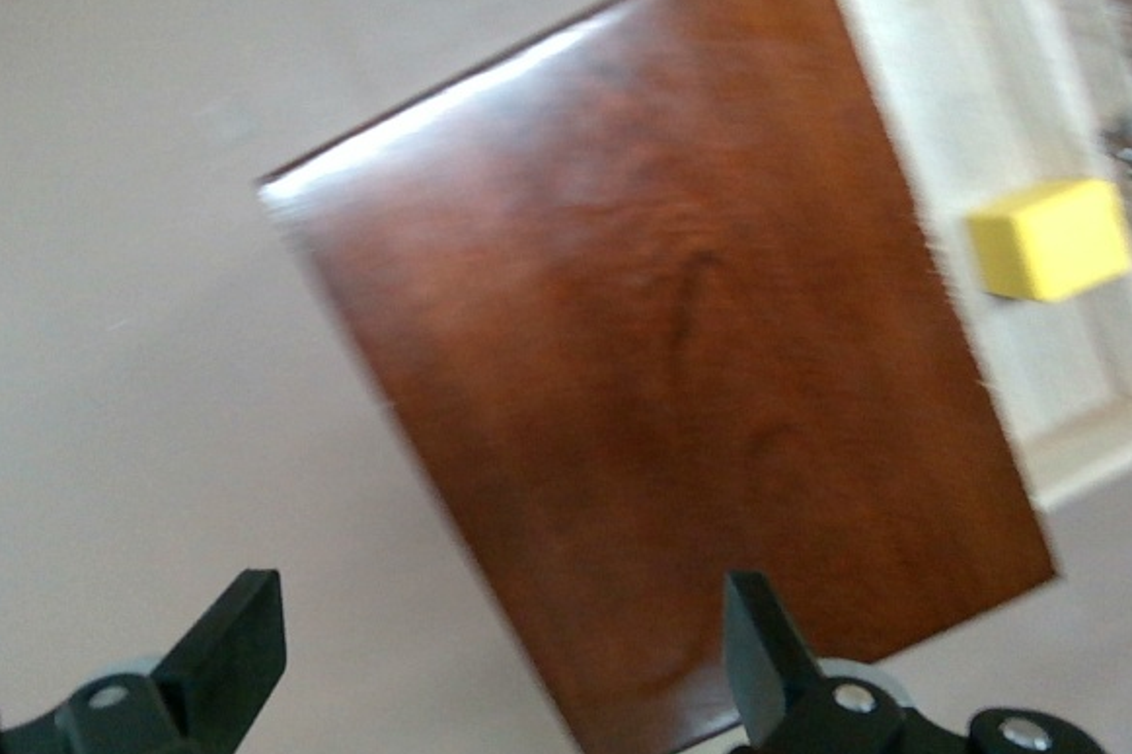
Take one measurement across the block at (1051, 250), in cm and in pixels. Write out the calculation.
Physical size ≈ 6.3 cm
Opposite edges: (1034, 186), (1064, 299)
Size in pixels = √((1064 − 1034)² + (299 − 186)²) = 117 px
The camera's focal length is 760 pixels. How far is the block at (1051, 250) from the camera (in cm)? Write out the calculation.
Distance = focal length × physical size ÷ size in pixels = 760 × 6.3 ÷ 117 = 40.9 cm
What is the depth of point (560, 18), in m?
0.512
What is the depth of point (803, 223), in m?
0.332
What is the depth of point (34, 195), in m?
0.523
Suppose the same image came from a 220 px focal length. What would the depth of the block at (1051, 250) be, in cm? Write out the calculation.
Distance = focal length × physical size ÷ size in pixels = 220 × 6.3 ÷ 117 = 11.8 cm
